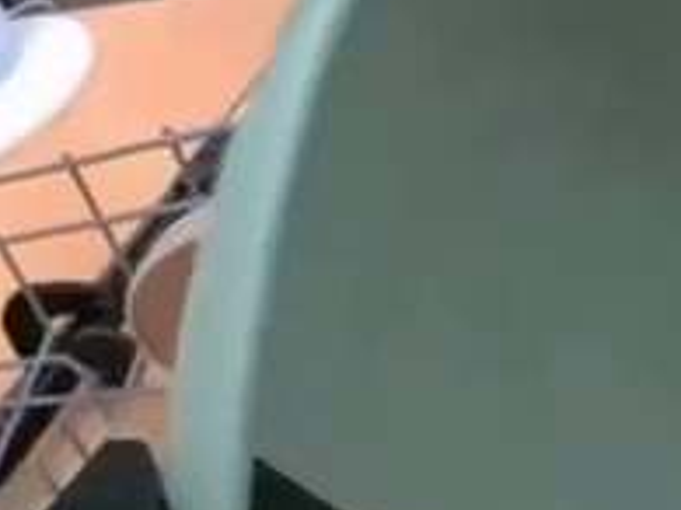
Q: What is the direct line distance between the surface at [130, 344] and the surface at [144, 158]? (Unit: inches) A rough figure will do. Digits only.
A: 11
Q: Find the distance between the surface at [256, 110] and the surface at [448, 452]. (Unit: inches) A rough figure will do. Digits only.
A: 2
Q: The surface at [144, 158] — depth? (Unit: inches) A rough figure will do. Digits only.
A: 35
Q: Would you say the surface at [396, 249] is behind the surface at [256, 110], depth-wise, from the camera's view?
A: Yes
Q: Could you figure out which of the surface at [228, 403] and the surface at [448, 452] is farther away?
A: surface at [448, 452]
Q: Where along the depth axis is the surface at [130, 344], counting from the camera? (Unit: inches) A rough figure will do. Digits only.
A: 26
